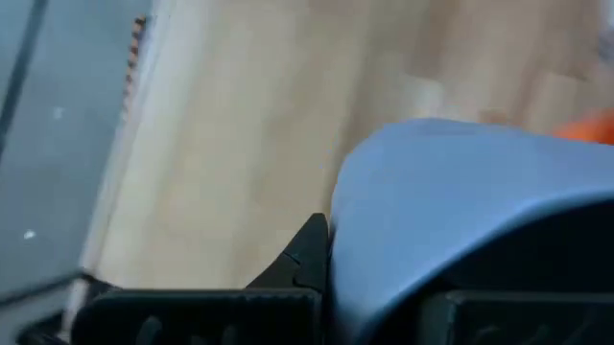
farther from lens, the orange mug at (594, 126) or pixel (512, 117) - Pixel (512, 117).
distance from camera to pixel (56, 95) - 127 cm.
far object pixel (384, 80) vs pixel (303, 181) - Pixel (384, 80).
camera-to-light wooden table at (250, 126) distance - 27 cm.
pixel (26, 50) vs pixel (171, 181) farther - Pixel (26, 50).
range to pixel (241, 149) - 27 cm.
measured distance the light wooden table at (250, 126) to the orange mug at (594, 126) - 25 cm.
distance from pixel (26, 50) to pixel (241, 149) - 161 cm.
